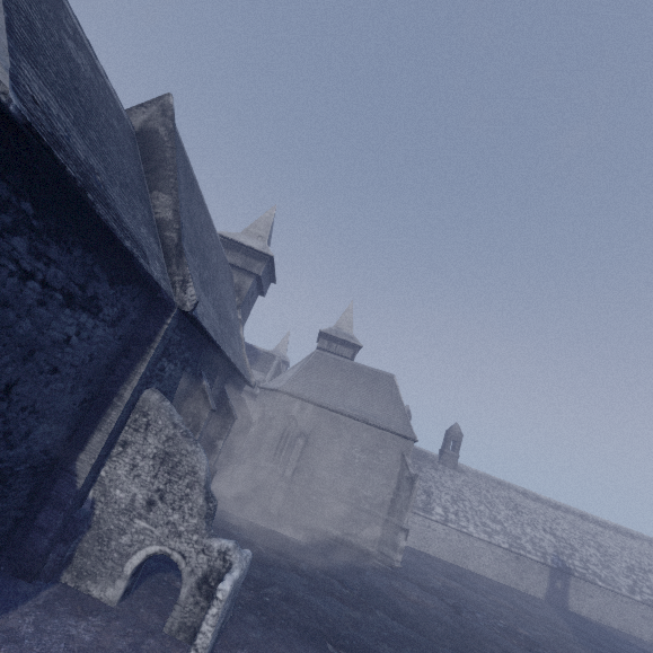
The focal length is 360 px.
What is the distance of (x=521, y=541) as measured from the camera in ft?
110

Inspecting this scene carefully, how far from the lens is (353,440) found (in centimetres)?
2443

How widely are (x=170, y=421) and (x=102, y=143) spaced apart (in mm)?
6605

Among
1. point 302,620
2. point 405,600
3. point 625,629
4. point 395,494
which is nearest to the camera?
point 302,620

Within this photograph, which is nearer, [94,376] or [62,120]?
[62,120]

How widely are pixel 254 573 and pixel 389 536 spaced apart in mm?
11510

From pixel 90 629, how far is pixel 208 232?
14.1m

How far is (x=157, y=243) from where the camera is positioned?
999cm

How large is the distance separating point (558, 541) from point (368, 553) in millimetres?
25204

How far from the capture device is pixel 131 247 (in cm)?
721

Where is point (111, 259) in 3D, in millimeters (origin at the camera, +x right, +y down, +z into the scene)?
(-4539, -1387, 7588)

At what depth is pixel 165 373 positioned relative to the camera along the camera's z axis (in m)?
10.6

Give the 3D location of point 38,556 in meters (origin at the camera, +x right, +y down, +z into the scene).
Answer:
(-6.38, 5.12, 7.86)

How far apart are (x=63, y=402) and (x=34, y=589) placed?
4.02 m

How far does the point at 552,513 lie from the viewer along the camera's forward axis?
1519 inches

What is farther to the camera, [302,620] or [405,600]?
[405,600]

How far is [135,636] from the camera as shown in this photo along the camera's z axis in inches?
289

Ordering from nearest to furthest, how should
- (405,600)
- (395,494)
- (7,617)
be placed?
(7,617)
(405,600)
(395,494)

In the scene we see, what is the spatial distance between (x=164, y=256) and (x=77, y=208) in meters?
4.01

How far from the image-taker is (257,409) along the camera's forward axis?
2695cm

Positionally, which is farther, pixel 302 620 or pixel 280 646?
pixel 302 620

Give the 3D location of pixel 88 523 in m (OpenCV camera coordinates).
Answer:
(-5.75, 4.78, 8.57)

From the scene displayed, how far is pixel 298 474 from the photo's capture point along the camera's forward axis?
24.0 meters
